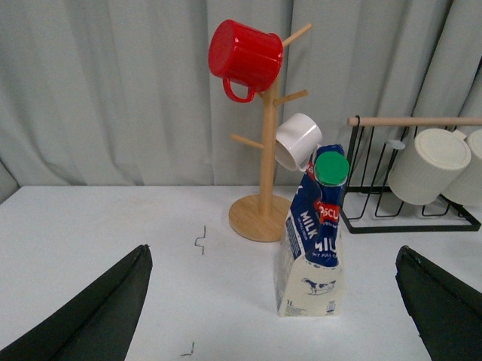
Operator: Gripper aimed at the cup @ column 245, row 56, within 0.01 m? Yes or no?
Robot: no
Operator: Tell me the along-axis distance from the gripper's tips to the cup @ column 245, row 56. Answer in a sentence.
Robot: Depth-wise, along the approach, the cup @ column 245, row 56 lies in front of the fingers by 0.292 m.
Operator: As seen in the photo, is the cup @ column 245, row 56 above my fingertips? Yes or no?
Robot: Yes.
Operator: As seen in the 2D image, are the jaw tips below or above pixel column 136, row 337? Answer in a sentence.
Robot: In the 2D image, the jaw tips are above pixel column 136, row 337.
